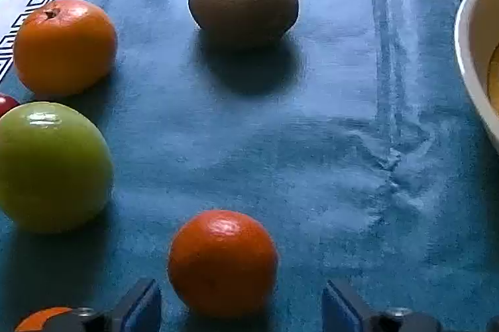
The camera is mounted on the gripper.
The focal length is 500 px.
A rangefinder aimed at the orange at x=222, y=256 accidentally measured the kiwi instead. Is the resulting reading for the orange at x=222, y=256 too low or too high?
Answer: too high
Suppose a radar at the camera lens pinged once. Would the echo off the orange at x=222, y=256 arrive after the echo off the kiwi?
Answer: no
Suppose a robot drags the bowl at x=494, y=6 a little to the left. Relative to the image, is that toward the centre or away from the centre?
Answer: toward the centre
